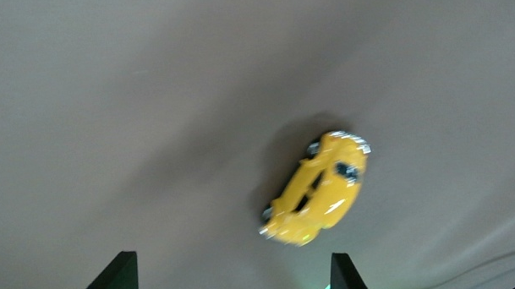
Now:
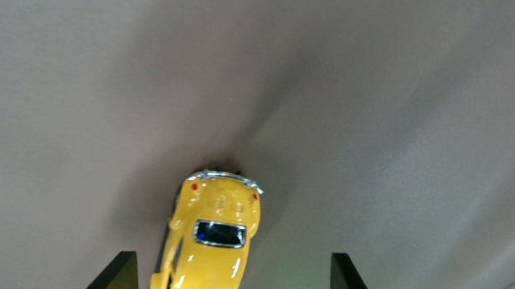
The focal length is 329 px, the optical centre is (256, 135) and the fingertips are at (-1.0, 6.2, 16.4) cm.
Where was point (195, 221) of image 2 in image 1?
[333, 161]
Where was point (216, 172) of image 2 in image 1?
[344, 134]
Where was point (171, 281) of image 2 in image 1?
[308, 198]
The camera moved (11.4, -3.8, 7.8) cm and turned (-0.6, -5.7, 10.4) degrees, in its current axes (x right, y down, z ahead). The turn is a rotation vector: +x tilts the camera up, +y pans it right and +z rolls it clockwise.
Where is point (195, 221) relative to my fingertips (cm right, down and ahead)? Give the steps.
Match in image 1: (333, 161)
Lens distortion: small
Without the rotation = (333, 161) rotated by (0.6, 5.7, -10.4) degrees = (371, 141)
Disparity in x = 371 − 195 = 176 px
Pixels from centre = 371 − 256 = 115 px
Depth = (focal length × move right − pixels from centre × move ahead) / disparity = (329 × 11.4 − 115 × 7.8) / 176 = (3750.6 − 897) / 176 = 2853.6 / 176 = 16.2 cm
Right of the camera = (x − centre x) × depth / focal length = (195 − 256) × 16.2 / 329 = -3.0 cm
Down from the camera = (y − centre y) × depth / focal length = (221 − 135) × 16.2 / 329 = 4.2 cm
From the fingertips = (right, down, depth) − fingertips = (-3.0, 4.2, 16.2) − (-1.0, 6.2, 16.4) = (-2.0, -2.0, -0.2) cm
Is that point where the fingertips would close? no
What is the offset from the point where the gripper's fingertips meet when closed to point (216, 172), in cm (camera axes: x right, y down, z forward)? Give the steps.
Match in image 1: (344, 134)
Lens distortion: small
Without the rotation = (344, 134) rotated by (0.6, 5.7, -10.4) degrees = (378, 111)
Disparity in x = 378 − 216 = 162 px
Pixels from centre = 378 − 256 = 122 px
Depth = (focal length × move right − pixels from centre × move ahead) / disparity = (329 × 11.4 − 122 × 7.8) / 162 = (3750.6 − 951.6) / 162 = 2799 / 162 = 17.3 cm
Right of the camera = (x − centre x) × depth / focal length = (216 − 256) × 17.3 / 329 = -2.1 cm
Down from the camera = (y − centre y) × depth / focal length = (172 − 135) × 17.3 / 329 = 1.9 cm
From the fingertips = (right, down, depth) − fingertips = (-2.1, 1.9, 17.3) − (-1.0, 6.2, 16.4) = (-1.1, -4.3, 0.9) cm
Is that point where the fingertips would close? no
